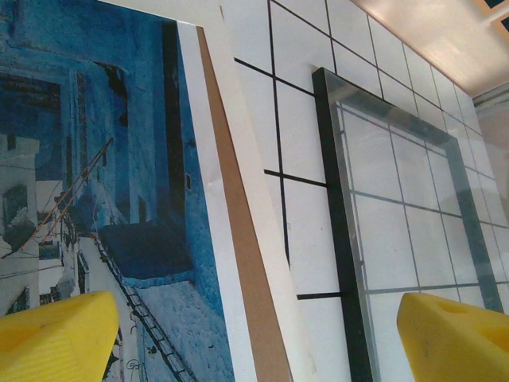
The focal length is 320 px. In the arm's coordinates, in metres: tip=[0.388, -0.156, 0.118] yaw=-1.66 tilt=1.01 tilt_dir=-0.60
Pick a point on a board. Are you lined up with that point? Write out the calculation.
Board: pixel (238, 263)
Spot straight below the gripper: (138, 311)
Offset right in the picture ≈ 0.064 m
Offset up in the picture ≈ 0.033 m
Picture right, in the arm's axes = (cos(yaw), sin(yaw)) = (cos(-1.66), sin(-1.66)) = (-0.089, -0.996)
Picture up, in the arm's axes = (-sin(yaw), cos(yaw)) = (0.996, -0.089)
Move = offset right × picture right + offset up × picture up = 0.064 × (-0.089, -0.996) + 0.033 × (0.996, -0.089) = (0.027, -0.067) m
Goal = tip + move = (0.388, -0.156) + (0.027, -0.067) = (0.415, -0.223) m
Distance to move = √(0.027² + (-0.067)²) = 0.072 m
Lined up (within 0.02 m)? 0.072 ≥ 0.02, so no
